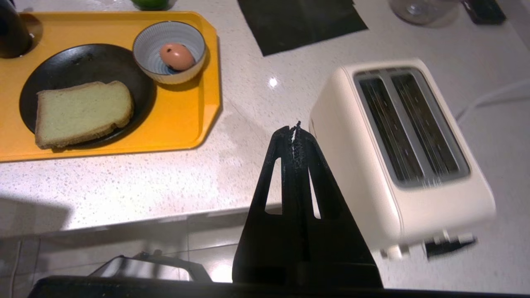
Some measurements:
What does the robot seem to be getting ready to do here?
Probably make toast or prepare breakfast
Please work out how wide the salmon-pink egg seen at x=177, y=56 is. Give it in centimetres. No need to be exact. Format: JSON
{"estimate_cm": 5}
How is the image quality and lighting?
The scene is reasonably lit with a bright glare spot on the counter, and the picture is a little soft and grainy.
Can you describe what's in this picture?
A black gripper is over a pale speckled counter with a cream two-slot toaster on the right and, on the left, a yellow-orange tray holding a slice of bread on a black plate and an egg in a bowl.
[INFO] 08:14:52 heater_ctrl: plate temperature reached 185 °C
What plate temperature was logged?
The log gives a plate temperature of 185 °C.
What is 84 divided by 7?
It's 12
